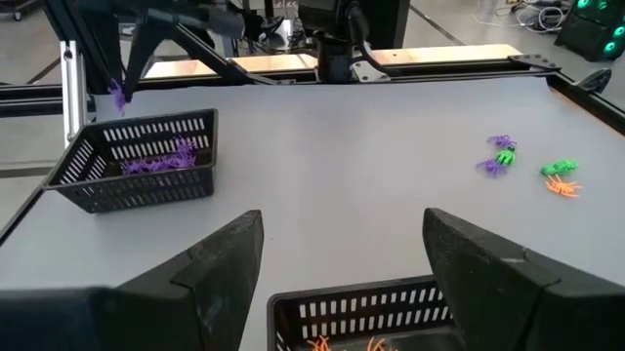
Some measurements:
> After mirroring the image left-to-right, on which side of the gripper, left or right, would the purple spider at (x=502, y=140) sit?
Left.
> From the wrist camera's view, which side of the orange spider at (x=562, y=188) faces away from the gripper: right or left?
Right.
